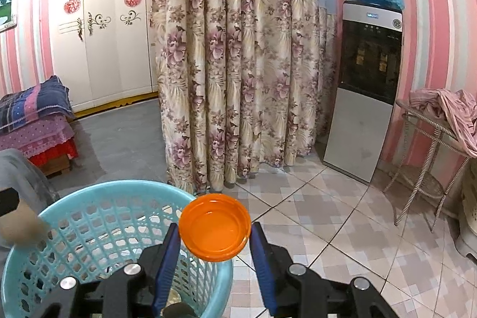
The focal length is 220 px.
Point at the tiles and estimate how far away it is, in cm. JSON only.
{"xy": [339, 222], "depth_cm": 86.5}
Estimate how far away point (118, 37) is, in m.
2.118
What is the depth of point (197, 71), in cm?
70.9
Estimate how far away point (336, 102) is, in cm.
106.1
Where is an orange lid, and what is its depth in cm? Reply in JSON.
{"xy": [215, 227], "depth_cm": 12.5}
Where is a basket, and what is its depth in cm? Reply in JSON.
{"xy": [63, 214], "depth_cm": 24.3}
